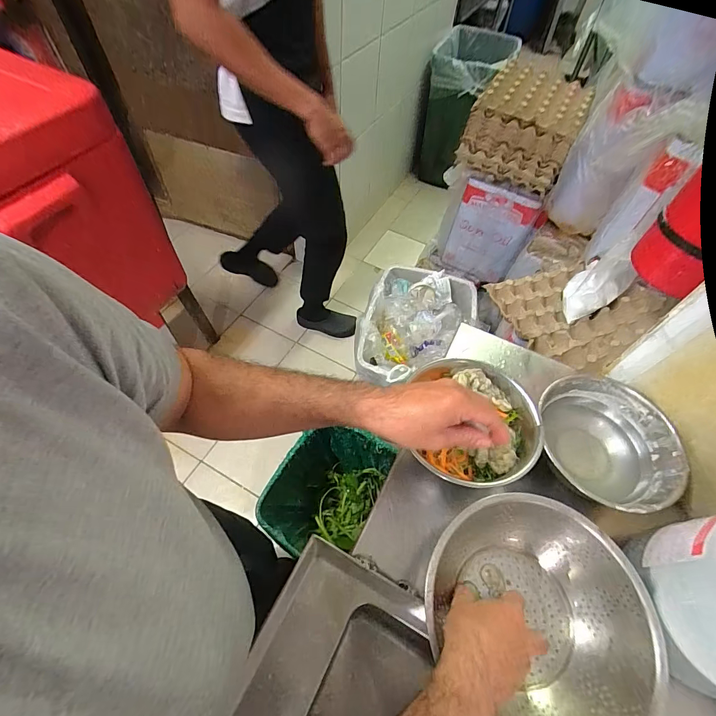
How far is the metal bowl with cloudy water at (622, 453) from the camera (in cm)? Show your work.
Edges: (546, 388), (678, 501)
True span ≈ 22.5 cm
Span in the image = √((678 − 546)² + (501 − 388)²) = 174 px
Focal length ≈ 370 px
Distance from the camera = focal length × true span ÷ span in the image = 370 × 22.5 ÷ 174 = 47.8 cm
